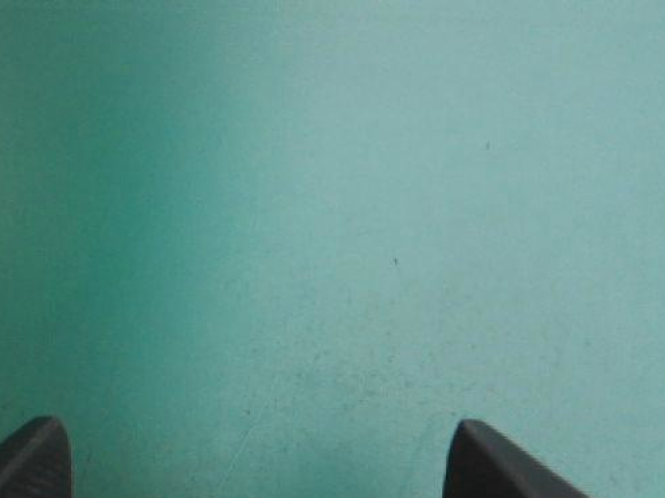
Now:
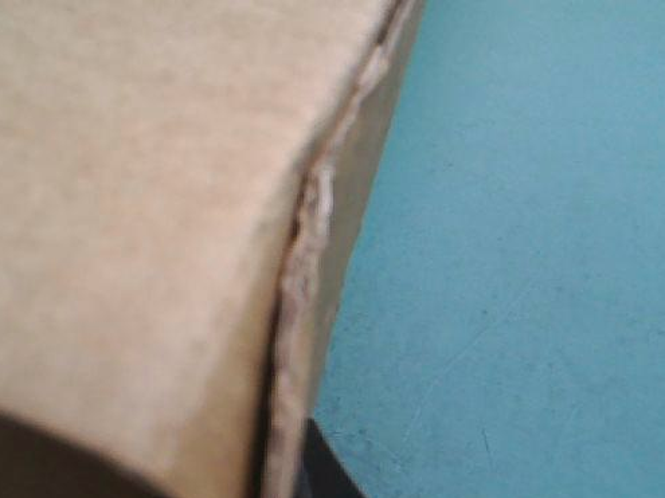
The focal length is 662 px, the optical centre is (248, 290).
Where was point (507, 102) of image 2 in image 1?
[237, 195]
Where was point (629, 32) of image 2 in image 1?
[328, 78]
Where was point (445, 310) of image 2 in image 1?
[219, 419]
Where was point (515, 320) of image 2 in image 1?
[268, 412]
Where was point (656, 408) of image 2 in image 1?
[368, 455]
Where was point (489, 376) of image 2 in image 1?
[256, 466]
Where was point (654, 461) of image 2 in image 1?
[370, 497]
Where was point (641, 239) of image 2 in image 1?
[350, 307]
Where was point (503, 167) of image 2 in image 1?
[242, 266]
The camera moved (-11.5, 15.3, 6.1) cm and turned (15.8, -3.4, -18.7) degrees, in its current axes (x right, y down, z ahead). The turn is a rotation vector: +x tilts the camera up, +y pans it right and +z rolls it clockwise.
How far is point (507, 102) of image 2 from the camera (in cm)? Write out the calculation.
In image 1: (237, 195)
Lens distortion: small
Corrected for the turn = (237, 195) rotated by (-15.8, 3.4, 18.7) degrees = (277, 383)
Disparity in y = 383 − 102 = 281 px
Pixels from centre = 383 − 290 = 93 px
Depth = (focal length × move down − pixels from centre × move ahead) / disparity = (662 × 15.3 − 93 × 6.1) / 281 = (10128.6 − 567.3) / 281 = 9561.3 / 281 = 34.0 cm
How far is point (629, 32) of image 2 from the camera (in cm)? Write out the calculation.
In image 1: (328, 78)
Lens distortion: small
Corrected for the turn = (328, 78) rotated by (-15.8, 3.4, 18.7) degrees = (397, 305)
Disparity in y = 305 − 32 = 273 px
Pixels from centre = 305 − 290 = 15 px
Depth = (focal length × move down − pixels from centre × move ahead) / disparity = (662 × 15.3 − 15 × 6.1) / 273 = (10128.6 − 91.5) / 273 = 10037.1 / 273 = 36.8 cm
